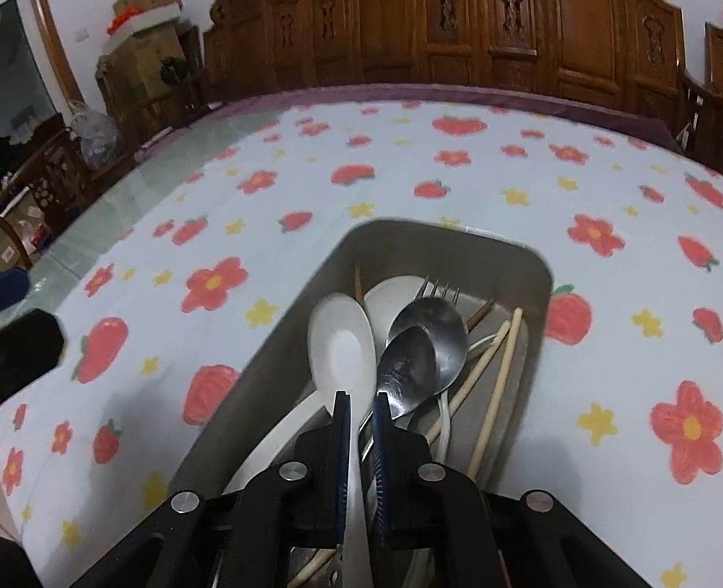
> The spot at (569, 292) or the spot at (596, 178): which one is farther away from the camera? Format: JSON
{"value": "spot at (596, 178)"}
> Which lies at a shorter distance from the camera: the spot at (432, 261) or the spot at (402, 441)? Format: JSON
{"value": "spot at (402, 441)"}
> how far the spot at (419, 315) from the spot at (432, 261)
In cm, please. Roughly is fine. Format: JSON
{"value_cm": 6}
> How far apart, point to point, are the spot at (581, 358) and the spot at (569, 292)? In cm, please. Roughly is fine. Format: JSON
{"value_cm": 6}
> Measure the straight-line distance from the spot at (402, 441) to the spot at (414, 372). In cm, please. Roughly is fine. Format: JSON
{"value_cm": 6}
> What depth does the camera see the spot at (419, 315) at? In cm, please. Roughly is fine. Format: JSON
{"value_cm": 17}
